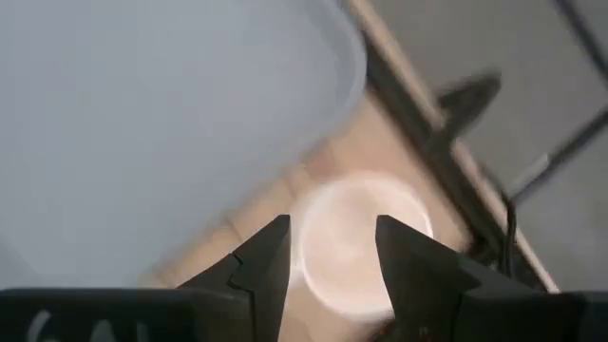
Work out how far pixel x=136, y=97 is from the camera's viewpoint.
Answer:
25.2cm
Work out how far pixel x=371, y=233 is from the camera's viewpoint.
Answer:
28.7cm
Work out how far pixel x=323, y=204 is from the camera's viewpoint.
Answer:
27.9cm
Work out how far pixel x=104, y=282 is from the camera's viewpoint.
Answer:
23.9cm
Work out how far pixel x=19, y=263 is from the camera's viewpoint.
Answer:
23.0cm
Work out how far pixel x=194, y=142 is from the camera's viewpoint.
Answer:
25.9cm
